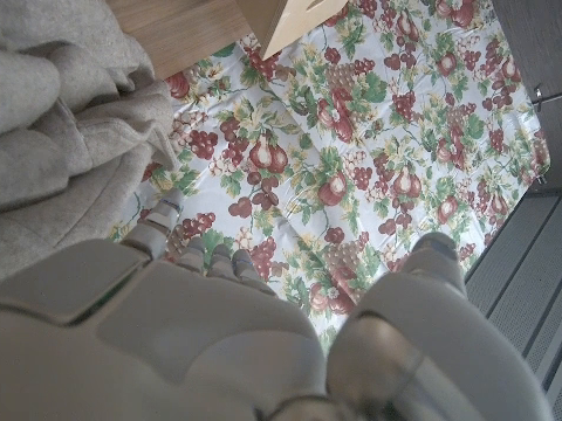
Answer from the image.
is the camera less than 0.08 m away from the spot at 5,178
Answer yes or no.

No

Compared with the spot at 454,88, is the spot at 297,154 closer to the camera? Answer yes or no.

Yes

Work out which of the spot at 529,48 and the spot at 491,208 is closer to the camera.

Going with the spot at 491,208.

